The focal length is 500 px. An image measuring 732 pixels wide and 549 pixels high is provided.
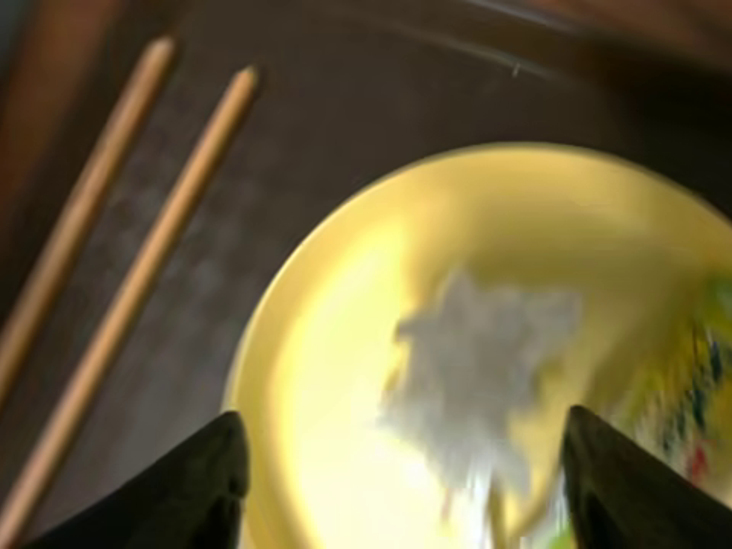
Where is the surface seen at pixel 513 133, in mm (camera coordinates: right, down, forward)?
(55, -53, 182)

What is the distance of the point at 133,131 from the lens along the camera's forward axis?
0.208 metres

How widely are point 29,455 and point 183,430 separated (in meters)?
0.062

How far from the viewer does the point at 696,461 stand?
13.7cm

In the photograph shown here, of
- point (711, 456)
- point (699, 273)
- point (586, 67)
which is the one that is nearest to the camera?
point (711, 456)

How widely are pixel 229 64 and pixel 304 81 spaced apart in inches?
1.31

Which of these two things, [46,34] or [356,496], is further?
[46,34]

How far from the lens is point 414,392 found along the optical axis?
0.571ft

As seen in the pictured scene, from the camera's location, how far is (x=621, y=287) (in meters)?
0.166

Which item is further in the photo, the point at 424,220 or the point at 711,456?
the point at 424,220

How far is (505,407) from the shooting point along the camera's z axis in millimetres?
168

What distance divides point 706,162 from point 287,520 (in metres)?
0.194

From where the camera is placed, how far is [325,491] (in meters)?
0.173

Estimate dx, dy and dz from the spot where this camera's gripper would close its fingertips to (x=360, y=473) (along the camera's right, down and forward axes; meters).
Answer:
(-0.007, 0.035, 0.078)

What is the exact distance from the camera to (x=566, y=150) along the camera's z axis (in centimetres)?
17.7

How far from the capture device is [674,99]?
0.571 ft

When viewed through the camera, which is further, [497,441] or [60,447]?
[60,447]

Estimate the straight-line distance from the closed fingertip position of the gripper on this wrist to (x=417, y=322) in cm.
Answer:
8.5

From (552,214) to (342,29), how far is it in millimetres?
111

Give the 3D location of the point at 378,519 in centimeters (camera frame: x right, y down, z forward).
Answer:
(0.5, 8.4, 16.9)

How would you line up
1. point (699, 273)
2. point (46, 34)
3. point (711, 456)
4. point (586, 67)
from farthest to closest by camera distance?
1. point (46, 34)
2. point (586, 67)
3. point (699, 273)
4. point (711, 456)

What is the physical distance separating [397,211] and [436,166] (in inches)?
0.81

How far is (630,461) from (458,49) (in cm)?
16.4

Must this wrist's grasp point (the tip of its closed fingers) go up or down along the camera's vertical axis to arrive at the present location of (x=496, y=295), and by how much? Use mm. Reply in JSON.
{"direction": "up", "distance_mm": 27}

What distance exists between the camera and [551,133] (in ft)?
0.588

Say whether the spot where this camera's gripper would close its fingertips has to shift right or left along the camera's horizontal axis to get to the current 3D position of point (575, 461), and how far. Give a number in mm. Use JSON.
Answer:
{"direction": "right", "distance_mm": 29}

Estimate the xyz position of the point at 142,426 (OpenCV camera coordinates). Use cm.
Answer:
(-8.3, 5.7, 18.9)
